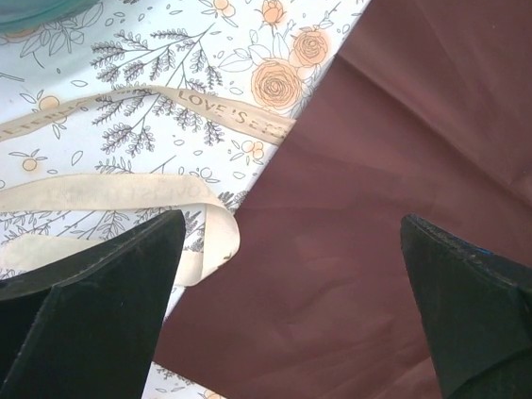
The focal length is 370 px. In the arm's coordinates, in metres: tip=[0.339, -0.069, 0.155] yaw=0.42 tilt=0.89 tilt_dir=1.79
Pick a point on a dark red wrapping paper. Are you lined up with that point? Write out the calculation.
Dark red wrapping paper: pixel (454, 113)
Spot straight below the gripper: (249, 197)
Offset right in the picture: about 0.176 m
Offset up in the picture: about 0.071 m
Picture right, in the arm's axes = (cos(yaw), sin(yaw)) = (cos(0.42), sin(0.42)) = (0.913, 0.408)
Picture up, in the arm's axes = (-sin(yaw), cos(yaw)) = (-0.408, 0.913)
Move = offset right * picture right + offset up * picture up = 0.176 * (0.913, 0.408) + 0.071 * (-0.408, 0.913) = (0.132, 0.137) m
New position = tip + move = (0.339, -0.069) + (0.132, 0.137) = (0.471, 0.068) m
Distance to move = sqrt(0.132^2 + 0.137^2) = 0.190 m
Lined up (within 0.02 m)? 0.190 >= 0.02, so no
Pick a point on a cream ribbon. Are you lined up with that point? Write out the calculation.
Cream ribbon: pixel (76, 191)
Spot straight below the gripper: (249, 197)
Offset right in the picture: about -0.119 m
Offset up in the picture: about 0.005 m
Picture right, in the arm's axes = (cos(yaw), sin(yaw)) = (cos(0.42), sin(0.42)) = (0.913, 0.408)
Picture up, in the arm's axes = (-sin(yaw), cos(yaw)) = (-0.408, 0.913)
Move = offset right * picture right + offset up * picture up = -0.119 * (0.913, 0.408) + 0.005 * (-0.408, 0.913) = (-0.111, -0.044) m
New position = tip + move = (0.339, -0.069) + (-0.111, -0.044) = (0.228, -0.113) m
Distance to move = sqrt((-0.111)^2 + (-0.044)^2) = 0.119 m
Lined up (within 0.02 m)? 0.119 >= 0.02, so no
